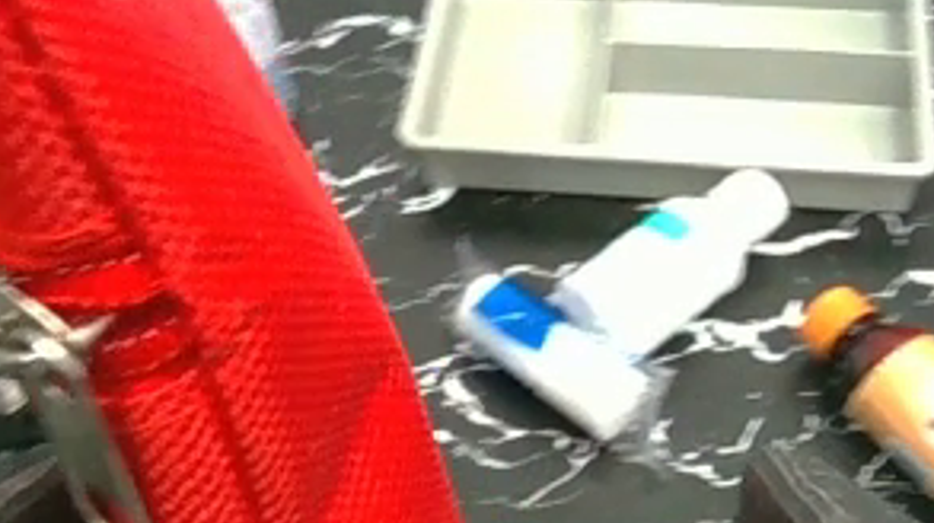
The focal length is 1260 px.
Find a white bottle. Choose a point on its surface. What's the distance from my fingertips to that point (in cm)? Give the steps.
Where the fingertips would meet: pixel (424, 469), depth ~ 14.9 cm
White bottle: pixel (677, 259), depth ~ 50.3 cm
Forward = object depth - fingertip depth = 50.3 - 14.9 = 35.4 cm
Right of the fingertips ~ 8.2 cm
Down from the fingertips ~ -4.4 cm
Total distance = sqrt(forward**2 + right**2 + down**2) = sqrt(35.4**2 + 8.2**2 + (-4.4)**2) = 36.6 cm
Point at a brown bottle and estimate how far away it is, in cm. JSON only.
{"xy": [906, 387], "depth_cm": 46.1}
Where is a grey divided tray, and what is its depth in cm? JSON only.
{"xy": [623, 68], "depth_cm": 59.9}
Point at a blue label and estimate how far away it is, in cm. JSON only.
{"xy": [514, 314], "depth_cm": 50.5}
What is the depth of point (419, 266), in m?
0.56
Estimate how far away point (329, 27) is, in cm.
65.5
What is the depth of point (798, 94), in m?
0.59
